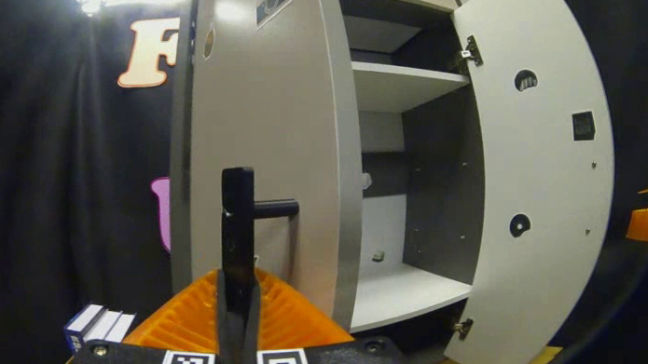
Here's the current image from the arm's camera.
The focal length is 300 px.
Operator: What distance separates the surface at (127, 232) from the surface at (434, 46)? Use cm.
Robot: Roughly 93.4 cm.
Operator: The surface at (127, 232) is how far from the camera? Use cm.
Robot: Roughly 69.0 cm.
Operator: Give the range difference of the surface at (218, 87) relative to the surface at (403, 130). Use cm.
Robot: Roughly -52.2 cm.
